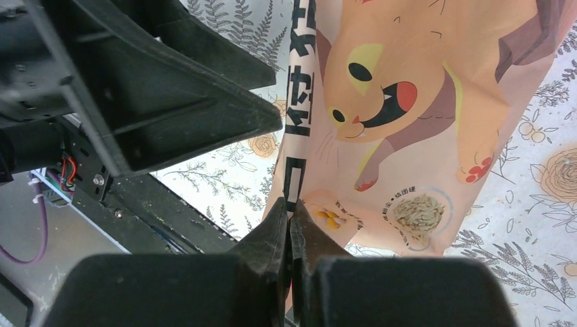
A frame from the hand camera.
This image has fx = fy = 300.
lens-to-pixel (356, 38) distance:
22.9 centimeters
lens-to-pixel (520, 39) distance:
20.4 centimeters
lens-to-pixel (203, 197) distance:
33.4 centimeters
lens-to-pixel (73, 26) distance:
11.7 centimeters
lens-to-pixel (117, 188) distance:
37.6 centimeters
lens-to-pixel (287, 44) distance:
26.3 centimeters
